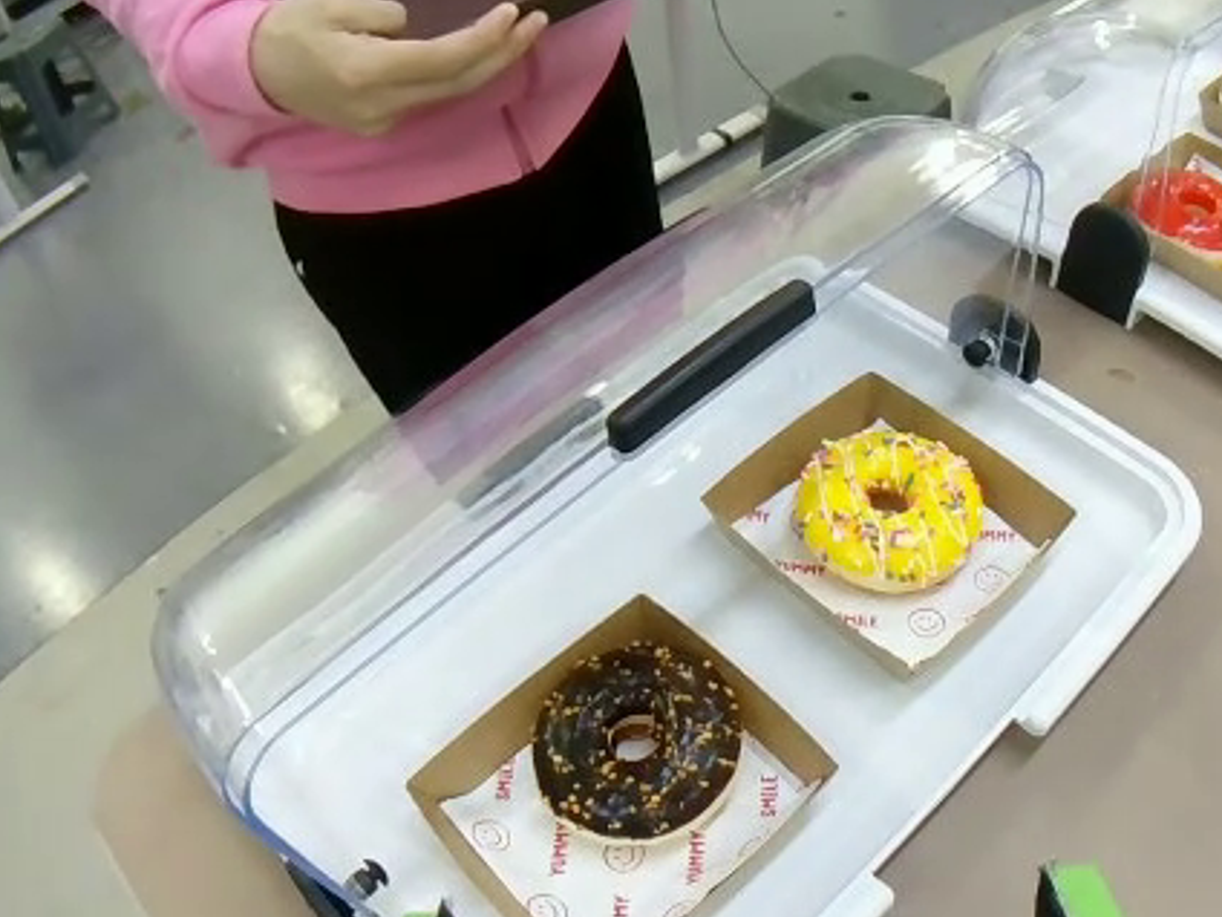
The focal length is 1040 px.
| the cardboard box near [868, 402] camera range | 56cm |
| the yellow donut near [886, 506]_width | 9cm |
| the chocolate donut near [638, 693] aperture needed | 9cm |
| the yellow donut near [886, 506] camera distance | 52cm |
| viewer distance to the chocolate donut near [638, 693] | 46cm |
